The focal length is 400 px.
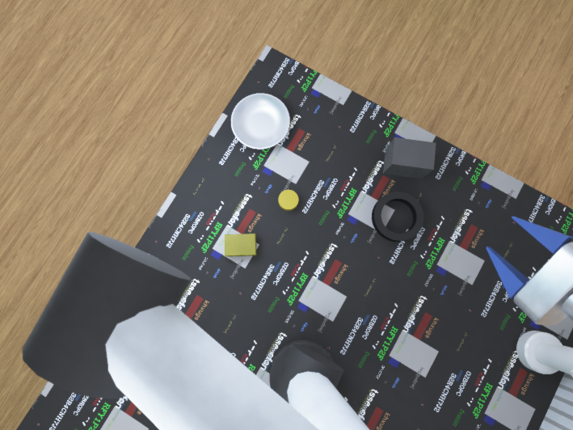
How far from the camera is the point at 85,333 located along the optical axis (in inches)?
12.47

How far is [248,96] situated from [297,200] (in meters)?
0.263

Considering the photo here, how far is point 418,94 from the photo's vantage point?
1642 millimetres

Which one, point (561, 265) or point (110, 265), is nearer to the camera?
point (110, 265)

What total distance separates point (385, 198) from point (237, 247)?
33.8cm

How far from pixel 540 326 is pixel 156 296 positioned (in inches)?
32.91

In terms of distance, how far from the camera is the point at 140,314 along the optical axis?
13.02 inches

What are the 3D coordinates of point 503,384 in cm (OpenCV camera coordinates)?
(44.4, 34.7, 82.8)

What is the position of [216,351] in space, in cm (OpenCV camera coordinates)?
(-5.9, 11.4, 33.2)

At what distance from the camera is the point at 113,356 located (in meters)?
0.319

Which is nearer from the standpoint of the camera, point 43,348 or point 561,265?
point 43,348

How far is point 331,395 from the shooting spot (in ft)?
1.916

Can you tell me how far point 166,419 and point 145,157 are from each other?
4.682ft

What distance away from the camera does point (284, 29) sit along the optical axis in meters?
1.684

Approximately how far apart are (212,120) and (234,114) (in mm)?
769

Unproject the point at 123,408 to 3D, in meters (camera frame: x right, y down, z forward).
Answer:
(-0.336, 0.399, 0.813)

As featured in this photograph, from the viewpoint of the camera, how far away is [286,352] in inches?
31.49

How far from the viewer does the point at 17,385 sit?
4.752 feet

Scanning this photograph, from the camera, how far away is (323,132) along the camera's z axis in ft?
2.986

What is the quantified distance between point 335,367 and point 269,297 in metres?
0.203
